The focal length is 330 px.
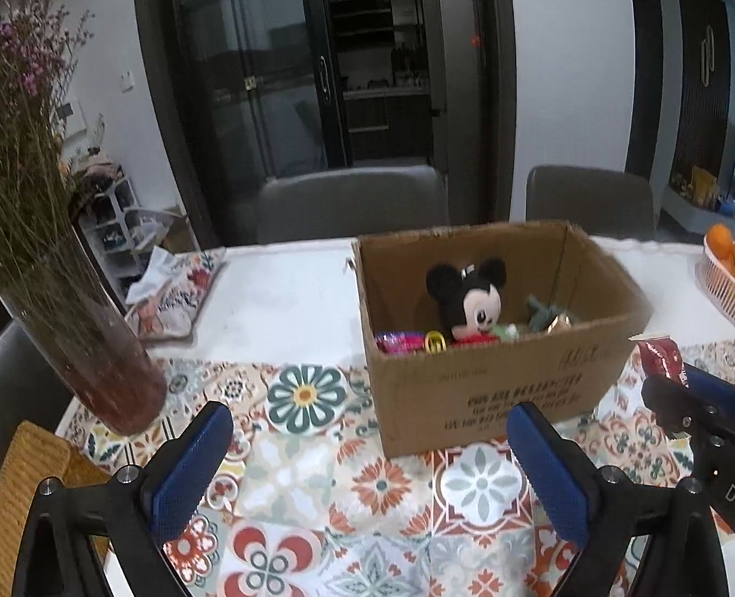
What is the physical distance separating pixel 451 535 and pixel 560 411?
0.509 feet

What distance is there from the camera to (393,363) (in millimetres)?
198

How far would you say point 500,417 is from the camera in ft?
0.847

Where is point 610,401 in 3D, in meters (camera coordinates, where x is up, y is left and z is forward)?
(-0.116, -0.280, 0.296)

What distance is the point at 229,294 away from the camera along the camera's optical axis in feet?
1.747

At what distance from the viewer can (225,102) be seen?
49.99 inches

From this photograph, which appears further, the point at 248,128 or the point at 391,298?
the point at 248,128

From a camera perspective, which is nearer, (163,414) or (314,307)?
(163,414)

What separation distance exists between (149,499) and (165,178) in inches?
70.31

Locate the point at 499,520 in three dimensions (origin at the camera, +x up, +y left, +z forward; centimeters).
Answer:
(-19.4, -11.7, 23.0)

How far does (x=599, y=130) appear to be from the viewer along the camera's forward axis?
1064 millimetres

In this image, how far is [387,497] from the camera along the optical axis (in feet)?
0.865

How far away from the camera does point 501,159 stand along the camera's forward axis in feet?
4.086

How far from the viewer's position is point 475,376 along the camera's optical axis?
0.213 metres

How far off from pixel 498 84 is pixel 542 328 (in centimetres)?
121.3

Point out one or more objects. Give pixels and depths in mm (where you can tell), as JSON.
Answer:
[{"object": "woven mat", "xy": [21, 511]}, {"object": "box", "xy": [493, 392], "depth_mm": 227}, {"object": "Mickey plush toy", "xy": [469, 299], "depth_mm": 302}, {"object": "patterned table runner", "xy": [320, 484], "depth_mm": 280}, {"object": "patterned tissue pouch", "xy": [173, 294], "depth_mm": 459}]

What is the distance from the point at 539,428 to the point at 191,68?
1.793m

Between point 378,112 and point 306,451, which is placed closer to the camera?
point 306,451
